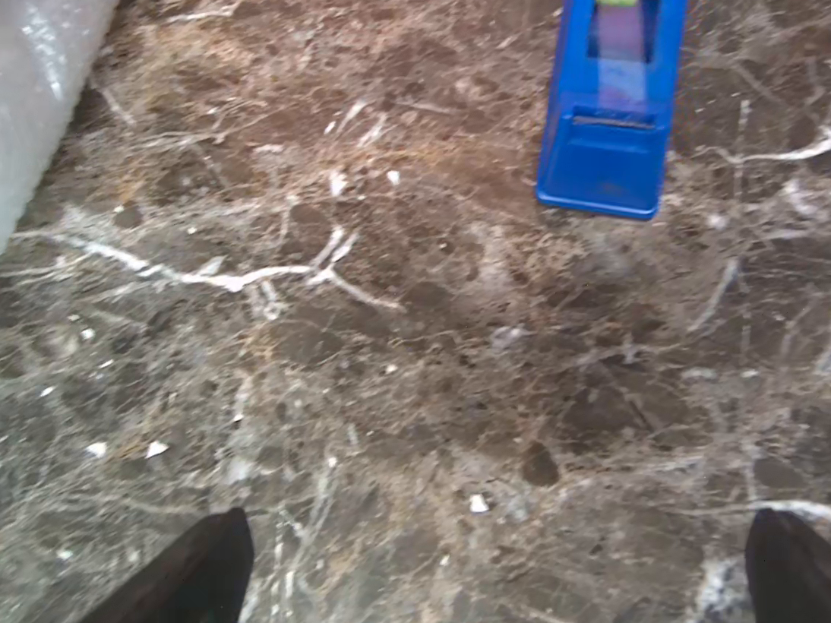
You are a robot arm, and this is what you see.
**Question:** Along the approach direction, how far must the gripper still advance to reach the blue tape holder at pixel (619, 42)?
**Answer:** 7.2 in more.

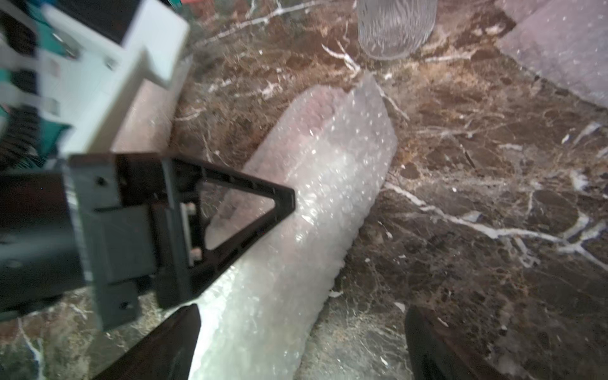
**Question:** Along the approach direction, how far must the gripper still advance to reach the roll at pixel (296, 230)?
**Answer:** 2.0 in more.

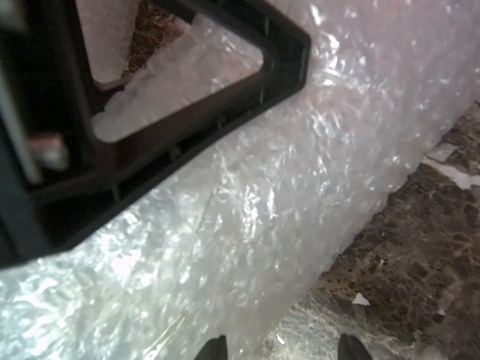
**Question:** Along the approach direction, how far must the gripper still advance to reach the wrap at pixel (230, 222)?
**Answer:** 0.3 in more.

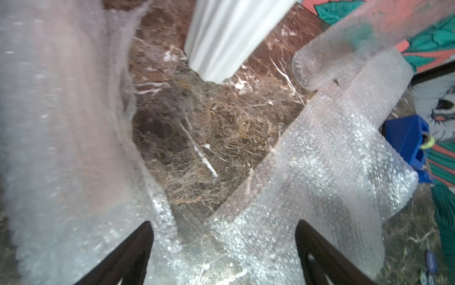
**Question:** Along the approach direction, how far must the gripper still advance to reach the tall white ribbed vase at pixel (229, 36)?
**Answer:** 4.8 in more.

